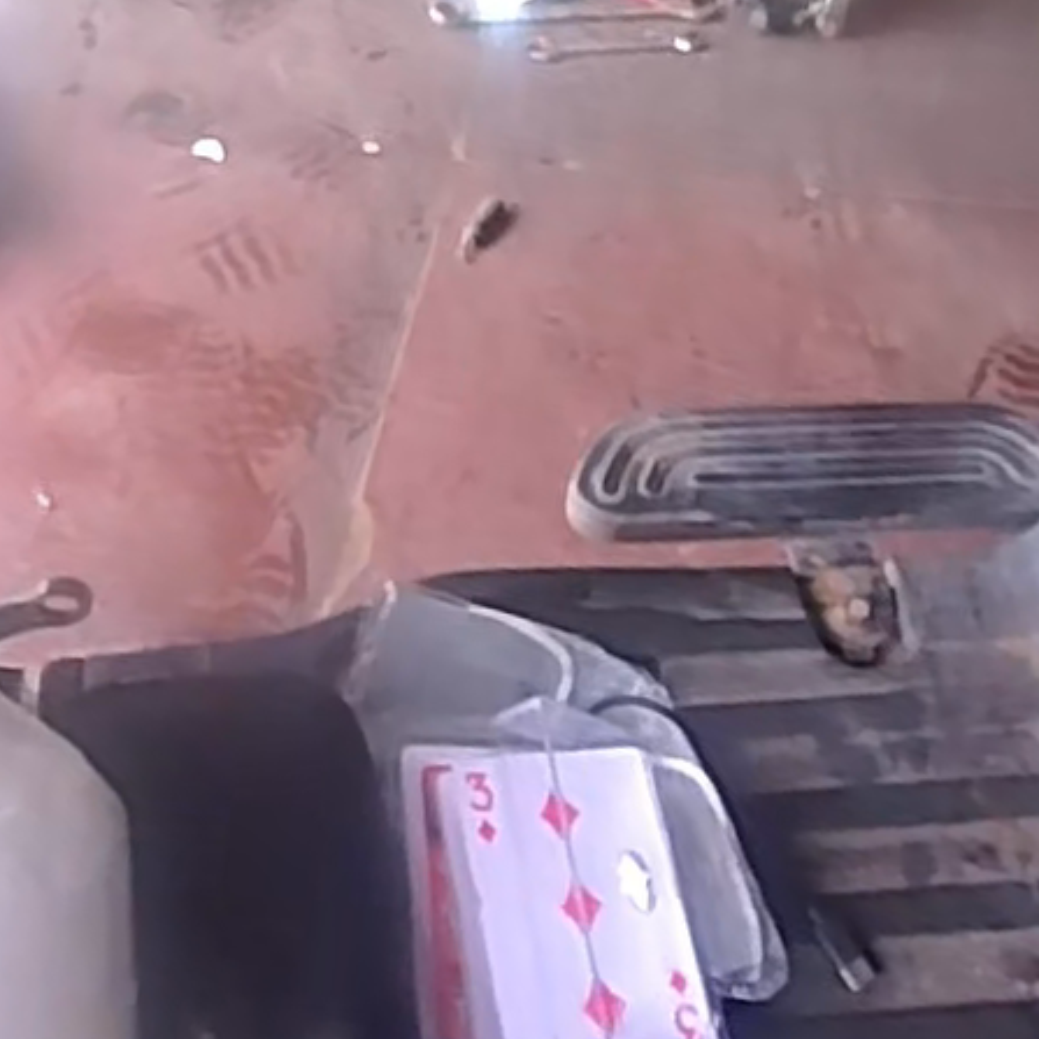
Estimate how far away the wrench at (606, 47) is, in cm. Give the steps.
Opposite edges: (526, 48), (704, 40)
Physical size across the view: about 15.1 cm
Size in pixels = sqrt((704 - 526)^2 + (48 - 40)^2) = 178 px
Focal length: about 1580 px
Distance from the camera = focal length * physical size / size in pixels = 1580 * 15.1 / 178 = 134.0 cm
